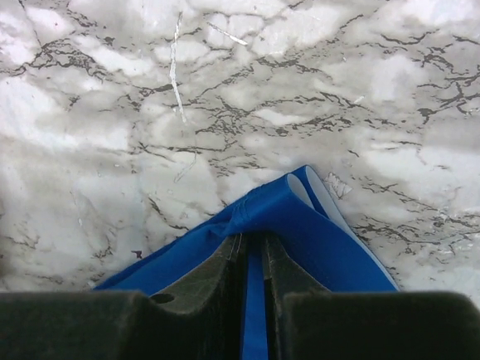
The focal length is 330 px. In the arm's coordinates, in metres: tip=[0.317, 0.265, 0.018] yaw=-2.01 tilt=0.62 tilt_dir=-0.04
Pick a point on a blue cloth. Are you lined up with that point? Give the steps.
Blue cloth: pixel (293, 206)
Where the gripper would land if lowered straight down: (255, 238)
Gap right in the picture ~ 0.020 m
Gap up in the picture ~ 0.021 m
Picture right, in the arm's axes = (cos(yaw), sin(yaw)) = (cos(-2.01), sin(-2.01)) = (-0.425, -0.905)
Picture up, in the arm's axes = (-sin(yaw), cos(yaw)) = (0.905, -0.425)
Move = gap right * picture right + gap up * picture up = 0.020 * (-0.425, -0.905) + 0.021 * (0.905, -0.425) = (0.011, -0.027) m
Target = tip + move = (0.317, 0.265) + (0.011, -0.027) = (0.328, 0.238) m
Length of the move = sqrt(0.011**2 + (-0.027)**2) = 0.029 m
Lined up (within 0.02 m)? 0.029 >= 0.02, so no
